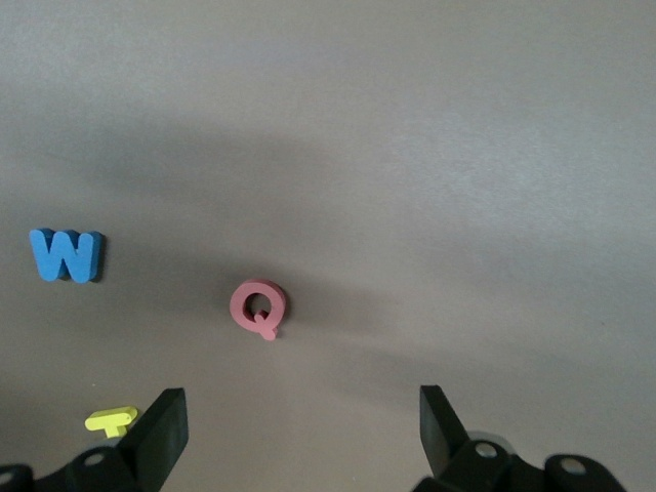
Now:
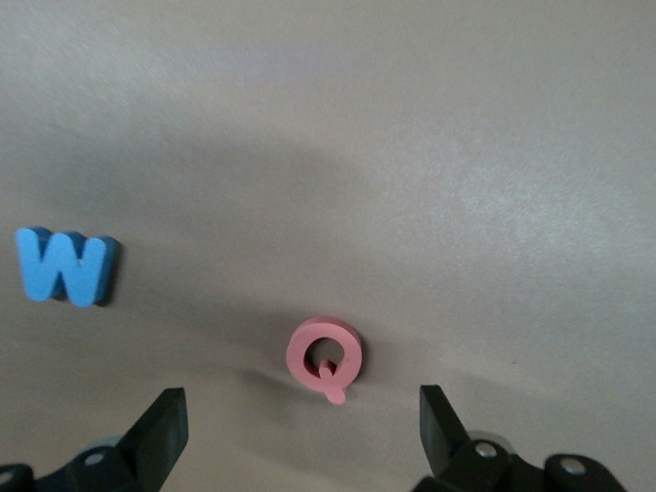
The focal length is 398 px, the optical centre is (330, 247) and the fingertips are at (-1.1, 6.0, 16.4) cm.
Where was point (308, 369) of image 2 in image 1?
[246, 316]
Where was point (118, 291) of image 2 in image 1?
[106, 270]
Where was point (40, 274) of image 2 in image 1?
[49, 262]
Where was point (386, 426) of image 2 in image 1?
[310, 355]
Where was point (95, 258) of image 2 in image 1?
[87, 248]
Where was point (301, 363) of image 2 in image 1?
[241, 312]
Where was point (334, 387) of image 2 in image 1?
[266, 329]
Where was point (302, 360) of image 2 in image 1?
[241, 309]
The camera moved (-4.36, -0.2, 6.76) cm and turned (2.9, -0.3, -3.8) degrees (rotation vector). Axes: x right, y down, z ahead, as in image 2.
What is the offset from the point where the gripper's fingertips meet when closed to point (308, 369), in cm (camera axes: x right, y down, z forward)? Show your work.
Match in image 1: (246, 316)
Lens distortion: small
With the camera's turn undone = (246, 316) rotated by (-2.9, 0.3, 3.8) degrees = (242, 331)
Disparity in x = 242 − 308 = -66 px
Pixels from centre = 242 − 330 = -88 px
Depth = (focal length × move right − pixels from centre × move ahead) ÷ disparity = (398 × (-4.36) − (-88) × 6.76) ÷ (-66) = (-1735.28 − (-594.88)) ÷ (-66) = -1140.4 ÷ (-66) = 17.3 cm
Right of the camera = (x − centre x) × depth ÷ focal length = (308 − 330) × 17.3 ÷ 398 = -1.0 cm
Down from the camera = (y − centre y) × depth ÷ focal length = (369 − 247) × 17.3 ÷ 398 = 5.3 cm
From the fingertips = (right, down, depth) − fingertips = (-1.0, 5.3, 17.3) − (-1.1, 6.0, 16.4) = (0.1, -0.7, 0.9) cm
Between the fingers? maybe
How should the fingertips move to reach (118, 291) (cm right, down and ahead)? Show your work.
Match in image 1: (106, 270)
Lens distortion: small
With the camera's turn undone = (106, 270) rotated by (-2.9, 0.3, 3.8) degrees = (106, 275)
Disparity in y = 275 − 291 = -16 px
Pixels from centre = 275 − 247 = 28 px
Depth = (focal length × move down − pixels from centre × move ahead) ÷ disparity = (398 × (-0.2) − 28 × 6.76) ÷ (-16) = (-79.6 − 189.28) ÷ (-16) = -268.88 ÷ (-16) = 16.8 cm
Right of the camera = (x − centre x) × depth ÷ focal length = (118 − 330) × 16.8 ÷ 398 = -8.9 cm
Down from the camera = (y − centre y) × depth ÷ focal length = (291 − 247) × 16.8 ÷ 398 = 1.9 cm
From the fingertips = (right, down, depth) − fingertips = (-8.9, 1.9, 16.8) − (-1.1, 6.0, 16.4) = (-7.8, -4.1, 0.4) cm
Between the fingers? no
